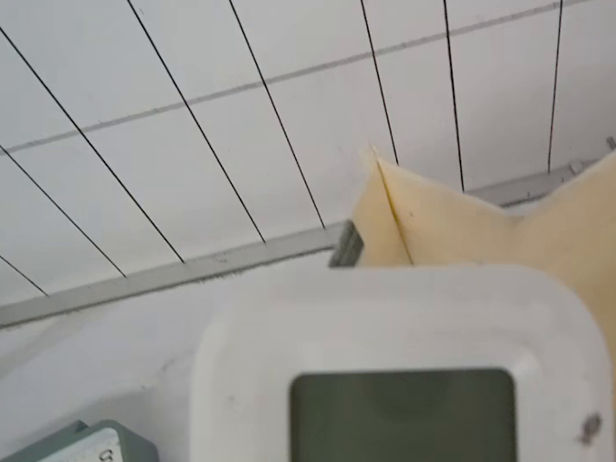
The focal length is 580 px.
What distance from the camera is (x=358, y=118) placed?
453 millimetres

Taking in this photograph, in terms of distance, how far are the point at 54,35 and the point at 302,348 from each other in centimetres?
39.2

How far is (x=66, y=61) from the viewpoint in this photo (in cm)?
42.2

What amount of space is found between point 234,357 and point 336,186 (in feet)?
1.424

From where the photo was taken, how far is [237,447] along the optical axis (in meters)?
0.067

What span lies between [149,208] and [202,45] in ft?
0.492

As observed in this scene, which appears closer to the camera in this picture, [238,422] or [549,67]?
[238,422]

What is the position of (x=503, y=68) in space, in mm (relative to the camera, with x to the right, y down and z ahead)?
(143, -107, 423)

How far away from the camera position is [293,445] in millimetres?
65

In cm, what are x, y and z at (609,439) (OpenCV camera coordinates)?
(3.3, 2.1, 5.7)

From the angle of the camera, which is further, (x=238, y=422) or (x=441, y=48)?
(x=441, y=48)

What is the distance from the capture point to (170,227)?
528mm

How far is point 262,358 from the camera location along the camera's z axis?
0.225 feet

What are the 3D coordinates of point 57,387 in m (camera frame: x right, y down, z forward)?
(-0.202, 0.125, 0.513)

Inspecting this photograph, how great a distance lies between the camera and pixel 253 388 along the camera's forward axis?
6.8cm

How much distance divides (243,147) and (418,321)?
1.359ft

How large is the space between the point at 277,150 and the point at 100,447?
239 mm

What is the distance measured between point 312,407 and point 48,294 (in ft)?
1.875

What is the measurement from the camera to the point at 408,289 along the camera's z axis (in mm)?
67

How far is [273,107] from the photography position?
44.6 cm
